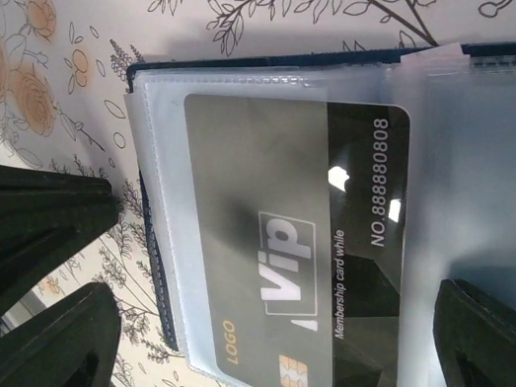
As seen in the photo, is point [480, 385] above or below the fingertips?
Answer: Below.
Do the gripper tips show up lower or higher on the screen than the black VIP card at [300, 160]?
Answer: Lower.
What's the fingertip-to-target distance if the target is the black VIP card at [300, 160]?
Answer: About 3.3 cm.
